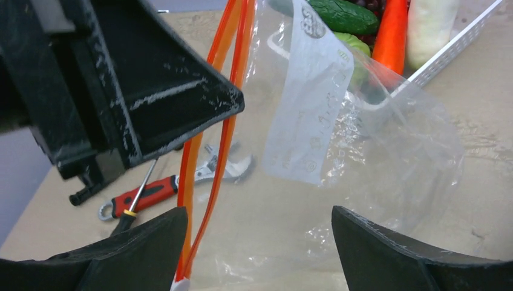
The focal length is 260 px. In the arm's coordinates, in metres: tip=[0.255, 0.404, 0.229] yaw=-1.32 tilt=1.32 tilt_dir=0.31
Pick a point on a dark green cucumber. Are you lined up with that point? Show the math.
Dark green cucumber: pixel (348, 18)
Where the gripper would land if it went straight down: (299, 270)
Error right in the image ≈ 0.112 m
Error up in the image ≈ 0.308 m
Image right, in the arm's axes = (cos(yaw), sin(yaw)) = (cos(-1.32), sin(-1.32)) = (0.248, -0.969)
Image up, in the arm's axes = (-sin(yaw), cos(yaw)) = (0.969, 0.248)
Move = error right · image right + error up · image up = 0.112 · (0.248, -0.969) + 0.308 · (0.969, 0.248) = (0.326, -0.032) m
New position = tip + move = (0.255, 0.404) + (0.326, -0.032) = (0.581, 0.372) m
Length of the move = √(0.326² + (-0.032)²) = 0.328 m
Lined up (within 0.02 m)? 0.328 ≥ 0.02, so no
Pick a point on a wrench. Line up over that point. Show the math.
Wrench: pixel (159, 190)
Where the gripper would land if it went straight down: (299, 270)
Error right in the image ≈ -0.197 m
Error up in the image ≈ 0.117 m
Image right, in the arm's axes = (cos(yaw), sin(yaw)) = (cos(-1.32), sin(-1.32)) = (0.248, -0.969)
Image up, in the arm's axes = (-sin(yaw), cos(yaw)) = (0.969, 0.248)
Move = error right · image right + error up · image up = -0.197 · (0.248, -0.969) + 0.117 · (0.969, 0.248) = (0.065, 0.220) m
New position = tip + move = (0.255, 0.404) + (0.065, 0.220) = (0.320, 0.624) m
Length of the move = √(0.065² + 0.220²) = 0.229 m
Lined up already (within 0.02 m)? 0.229 ≥ 0.02, so no
